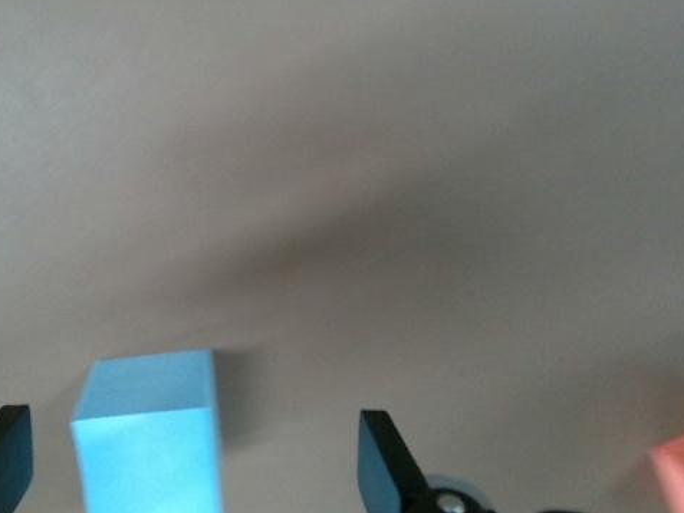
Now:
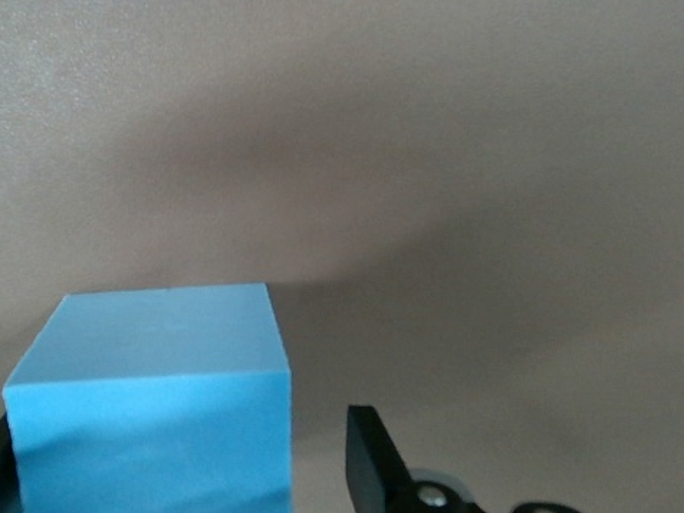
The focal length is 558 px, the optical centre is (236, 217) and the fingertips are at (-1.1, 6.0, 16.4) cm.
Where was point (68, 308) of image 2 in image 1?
[98, 370]
